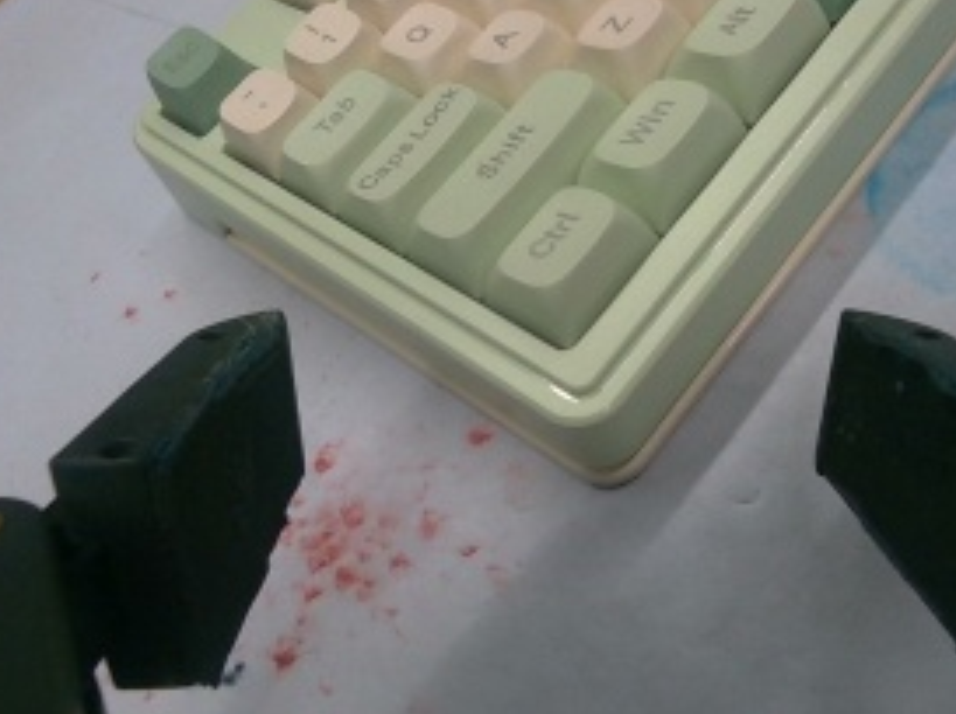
How wide must the gripper open to fit around the Ctrl key at 576,253? (Unit: meters)
Answer:
Approx. 0.022m.
What distance separates the Ctrl key at 576,253 from the camera? (Unit: meters)
Answer:
Approx. 0.108m.
Estimate depth: the keyboard at 541,173. (Unit: meters)
Answer:
Approx. 0.119m.
